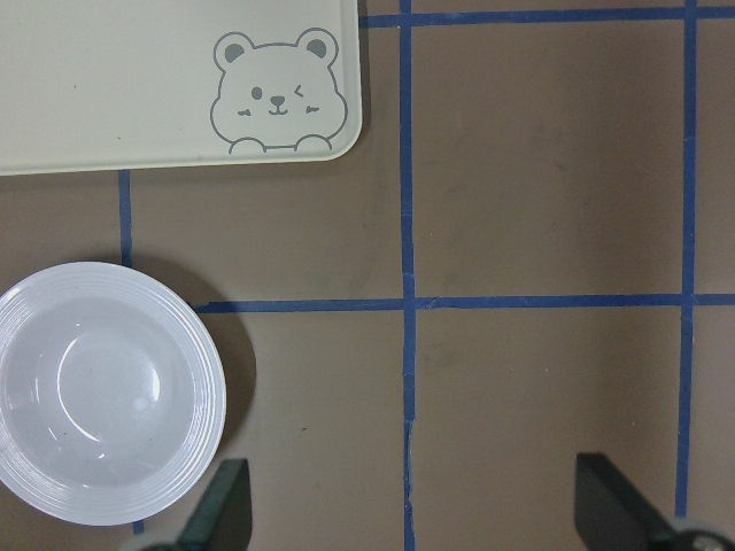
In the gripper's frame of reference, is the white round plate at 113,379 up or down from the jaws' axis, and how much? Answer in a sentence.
In gripper coordinates, the vertical correction needed to align with the white round plate at 113,379 is 6.7 centimeters down.

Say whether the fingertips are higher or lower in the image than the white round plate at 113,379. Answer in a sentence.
The fingertips are lower in the image.

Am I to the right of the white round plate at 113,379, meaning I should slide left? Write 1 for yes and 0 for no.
1

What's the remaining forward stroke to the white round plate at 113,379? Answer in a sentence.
The approach depth from the fingertips to the white round plate at 113,379 is about 30.2 centimeters.

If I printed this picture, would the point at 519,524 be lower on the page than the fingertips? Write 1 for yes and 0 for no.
1.

